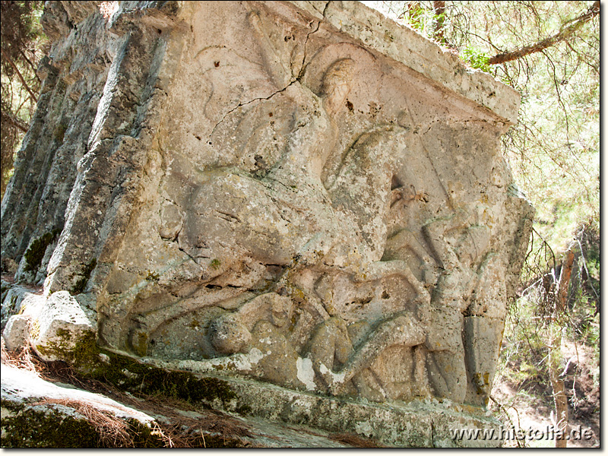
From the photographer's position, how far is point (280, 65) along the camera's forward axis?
4.10m

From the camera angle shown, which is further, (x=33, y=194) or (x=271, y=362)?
(x=33, y=194)

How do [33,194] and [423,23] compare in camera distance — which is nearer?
[33,194]

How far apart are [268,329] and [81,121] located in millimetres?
2126

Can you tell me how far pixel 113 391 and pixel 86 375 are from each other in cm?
16

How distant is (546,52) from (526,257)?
2.48m

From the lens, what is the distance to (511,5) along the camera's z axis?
6.98 meters

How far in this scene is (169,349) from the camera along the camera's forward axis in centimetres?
358

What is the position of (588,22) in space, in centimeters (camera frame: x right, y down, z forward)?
(311, -224, 675)

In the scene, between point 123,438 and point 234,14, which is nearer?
point 123,438

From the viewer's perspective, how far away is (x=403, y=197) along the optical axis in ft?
15.6

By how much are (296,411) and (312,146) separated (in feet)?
5.61

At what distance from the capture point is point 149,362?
3.34 metres

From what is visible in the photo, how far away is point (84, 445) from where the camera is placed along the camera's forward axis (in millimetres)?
2514

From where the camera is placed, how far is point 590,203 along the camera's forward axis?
7676mm

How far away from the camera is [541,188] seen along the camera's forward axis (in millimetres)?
8391

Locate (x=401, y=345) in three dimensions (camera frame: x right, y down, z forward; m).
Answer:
(0.69, 0.83, 4.37)

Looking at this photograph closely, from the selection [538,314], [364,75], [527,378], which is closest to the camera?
[364,75]

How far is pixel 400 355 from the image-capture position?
4477mm

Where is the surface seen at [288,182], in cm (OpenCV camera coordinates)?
(-10, -29, 400)

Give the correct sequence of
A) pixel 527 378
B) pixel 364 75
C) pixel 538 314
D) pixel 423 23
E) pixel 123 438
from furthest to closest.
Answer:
pixel 527 378 → pixel 538 314 → pixel 423 23 → pixel 364 75 → pixel 123 438

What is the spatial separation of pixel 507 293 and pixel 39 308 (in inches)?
143

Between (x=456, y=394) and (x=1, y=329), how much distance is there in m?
3.09
